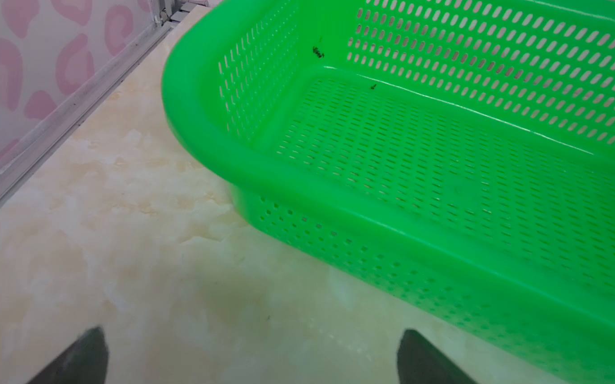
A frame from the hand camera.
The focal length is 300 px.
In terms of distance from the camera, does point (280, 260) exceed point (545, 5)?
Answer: No.
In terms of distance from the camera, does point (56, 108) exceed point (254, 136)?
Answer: Yes.
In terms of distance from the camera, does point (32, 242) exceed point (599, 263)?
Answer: No.
